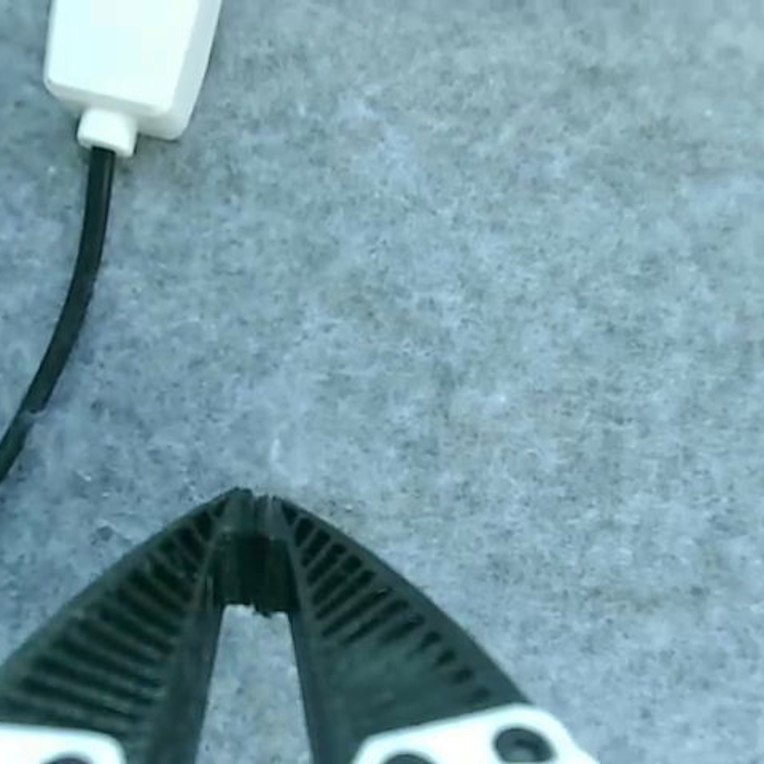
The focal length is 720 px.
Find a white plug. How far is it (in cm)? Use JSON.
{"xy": [126, 59], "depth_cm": 14.5}
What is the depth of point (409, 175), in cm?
16.1
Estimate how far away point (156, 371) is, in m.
0.153
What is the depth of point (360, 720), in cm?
8.0
